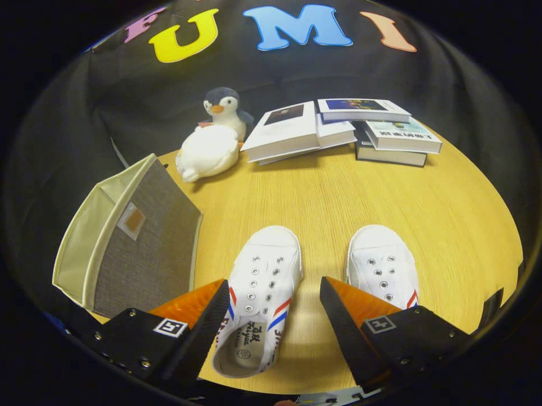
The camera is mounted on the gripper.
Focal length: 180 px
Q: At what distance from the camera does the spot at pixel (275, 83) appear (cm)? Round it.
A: Approximately 55 centimetres.
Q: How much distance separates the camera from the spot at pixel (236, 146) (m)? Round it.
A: Approximately 0.43 metres.
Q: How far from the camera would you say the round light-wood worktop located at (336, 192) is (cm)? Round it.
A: Approximately 33 centimetres.
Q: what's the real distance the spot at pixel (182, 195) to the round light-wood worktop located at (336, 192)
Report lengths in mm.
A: Approximately 281 millimetres.
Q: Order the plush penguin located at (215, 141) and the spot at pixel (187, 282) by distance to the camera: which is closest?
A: The spot at pixel (187, 282).
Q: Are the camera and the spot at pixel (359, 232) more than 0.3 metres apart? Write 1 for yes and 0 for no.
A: 0
